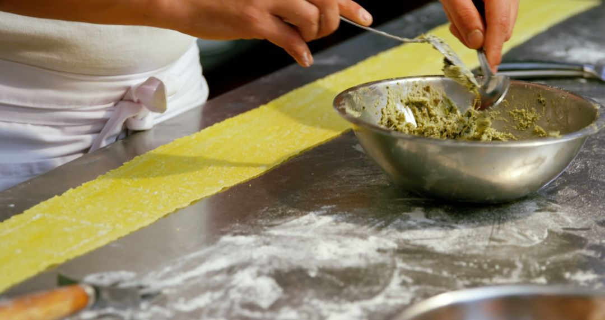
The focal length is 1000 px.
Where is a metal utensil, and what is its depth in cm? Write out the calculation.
Pixel: (435, 44)
Edges: (340, 16), (478, 85)
Size in pixels = √((478 - 340)² + (85 - 16)²) = 154 px
True size ≈ 16.7 cm
Depth = focal length × true size / size in pixels = 1000 × 16.7 / 154 = 108.4 cm
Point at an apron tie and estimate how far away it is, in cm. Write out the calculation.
Pixel: (134, 111)
Edges: (88, 151), (164, 84)
Size in pixels = √((164 - 88)² + (151 - 84)²) = 101 px
True size ≈ 12.0 cm
Depth = focal length × true size / size in pixels = 1000 × 12.0 / 101 = 118.8 cm
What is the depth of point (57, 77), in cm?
115.3
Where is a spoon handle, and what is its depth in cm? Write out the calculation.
Pixel: (384, 32)
Edges: (340, 19), (426, 42)
Size in pixels = √((426 - 340)² + (42 - 19)²) = 89 px
True size ≈ 9.4 cm
Depth = focal length × true size / size in pixels = 1000 × 9.4 / 89 = 105.6 cm
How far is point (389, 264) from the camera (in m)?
0.890
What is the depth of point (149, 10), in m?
0.964
